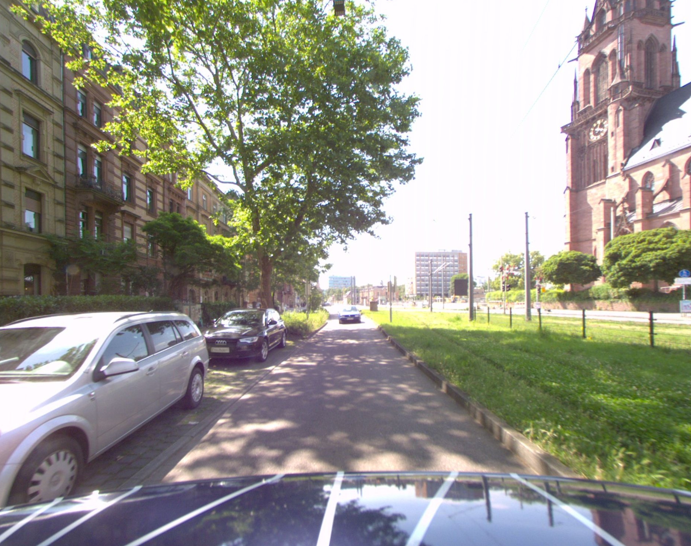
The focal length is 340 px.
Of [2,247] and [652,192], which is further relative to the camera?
[652,192]

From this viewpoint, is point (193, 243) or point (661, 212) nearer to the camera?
point (193, 243)

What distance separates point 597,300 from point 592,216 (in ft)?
86.8

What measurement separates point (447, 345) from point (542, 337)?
3.70 meters

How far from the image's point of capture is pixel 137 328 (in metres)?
4.17

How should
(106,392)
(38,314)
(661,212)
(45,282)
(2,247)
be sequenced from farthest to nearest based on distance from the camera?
(661,212) > (45,282) > (2,247) > (38,314) > (106,392)

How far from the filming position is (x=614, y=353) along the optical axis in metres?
9.42

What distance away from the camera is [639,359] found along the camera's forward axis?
8.33 m

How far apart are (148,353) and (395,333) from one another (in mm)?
12915

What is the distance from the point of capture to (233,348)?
333 inches

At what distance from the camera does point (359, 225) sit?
576 inches

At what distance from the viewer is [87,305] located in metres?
12.1

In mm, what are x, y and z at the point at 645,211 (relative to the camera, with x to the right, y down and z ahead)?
(38881, -7771, 45158)

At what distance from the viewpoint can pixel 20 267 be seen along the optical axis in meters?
16.2

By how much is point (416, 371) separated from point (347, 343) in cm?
641

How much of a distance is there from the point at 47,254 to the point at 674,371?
82.3ft

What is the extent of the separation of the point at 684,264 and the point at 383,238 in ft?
101

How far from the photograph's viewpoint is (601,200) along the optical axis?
166 ft

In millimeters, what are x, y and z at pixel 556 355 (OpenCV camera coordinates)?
(5816, 2298, 9215)

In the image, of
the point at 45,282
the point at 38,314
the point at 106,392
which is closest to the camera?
the point at 106,392

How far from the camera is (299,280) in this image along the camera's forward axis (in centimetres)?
5197

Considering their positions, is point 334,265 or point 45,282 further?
point 334,265

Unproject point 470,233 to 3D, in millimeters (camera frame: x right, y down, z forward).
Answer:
(8390, -2600, 23036)
